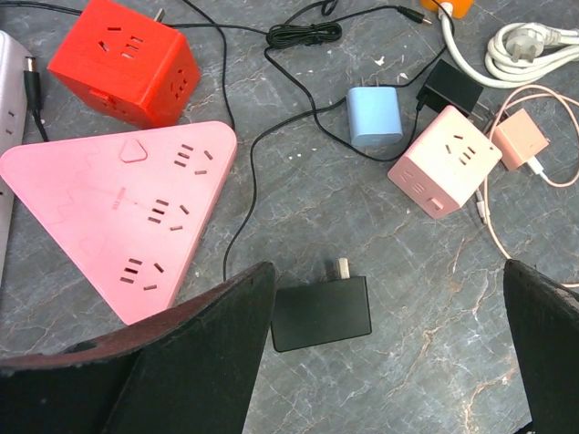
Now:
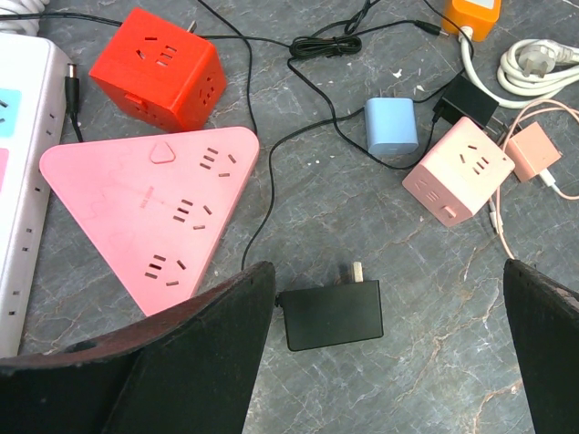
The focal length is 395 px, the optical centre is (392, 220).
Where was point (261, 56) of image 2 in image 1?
[236, 46]
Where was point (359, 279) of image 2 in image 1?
[346, 275]
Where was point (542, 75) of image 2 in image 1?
[530, 59]
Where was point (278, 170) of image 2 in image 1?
[258, 165]
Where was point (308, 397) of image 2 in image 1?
[297, 396]
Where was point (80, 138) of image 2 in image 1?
[45, 136]
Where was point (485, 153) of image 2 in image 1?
[471, 143]
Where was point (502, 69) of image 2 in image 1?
[490, 56]
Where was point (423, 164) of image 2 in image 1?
[408, 156]
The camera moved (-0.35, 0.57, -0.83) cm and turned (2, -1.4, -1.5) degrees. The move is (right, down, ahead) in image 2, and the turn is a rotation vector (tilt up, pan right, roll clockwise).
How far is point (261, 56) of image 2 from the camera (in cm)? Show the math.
In image 1: (236, 46)
Lens distortion: small
With the camera's turn undone = (236, 46) rotated by (-2, 1.4, 1.5) degrees = (254, 60)
Disparity in x = 254 - 261 = -7 px, too small to triangulate
Depth ≈ 34.5 cm
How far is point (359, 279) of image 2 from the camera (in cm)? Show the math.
In image 1: (346, 275)
Lens distortion: small
With the camera's turn undone = (346, 275) rotated by (-2, 1.4, 1.5) degrees = (354, 288)
Disparity in y = 288 - 279 = 9 px, too small to triangulate
Depth ≈ 30.5 cm
